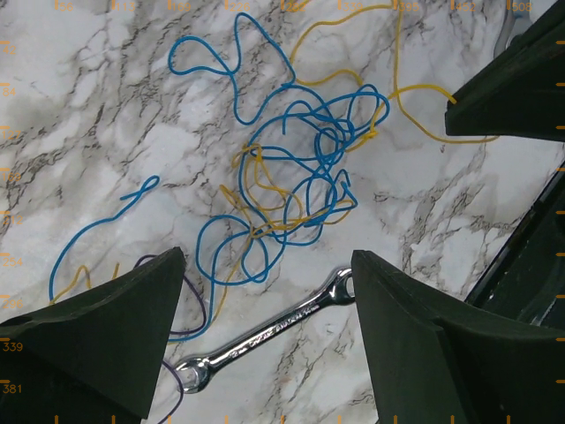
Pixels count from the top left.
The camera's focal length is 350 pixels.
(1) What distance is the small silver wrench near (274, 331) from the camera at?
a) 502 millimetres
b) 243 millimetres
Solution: b)
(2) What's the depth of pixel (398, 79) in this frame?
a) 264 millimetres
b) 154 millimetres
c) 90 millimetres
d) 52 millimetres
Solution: a)
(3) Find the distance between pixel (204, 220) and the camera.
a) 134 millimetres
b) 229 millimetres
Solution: b)
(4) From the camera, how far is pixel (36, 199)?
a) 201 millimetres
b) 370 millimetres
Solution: a)
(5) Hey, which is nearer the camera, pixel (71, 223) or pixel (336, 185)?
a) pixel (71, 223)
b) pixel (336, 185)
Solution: a)
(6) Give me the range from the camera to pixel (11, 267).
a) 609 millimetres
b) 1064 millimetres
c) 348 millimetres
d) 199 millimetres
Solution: d)
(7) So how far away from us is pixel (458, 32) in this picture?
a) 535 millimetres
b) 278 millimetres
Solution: b)
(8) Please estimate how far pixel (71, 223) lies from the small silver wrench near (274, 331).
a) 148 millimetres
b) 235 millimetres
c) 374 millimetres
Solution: a)
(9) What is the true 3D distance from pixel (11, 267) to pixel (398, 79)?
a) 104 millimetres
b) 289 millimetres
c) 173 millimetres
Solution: b)
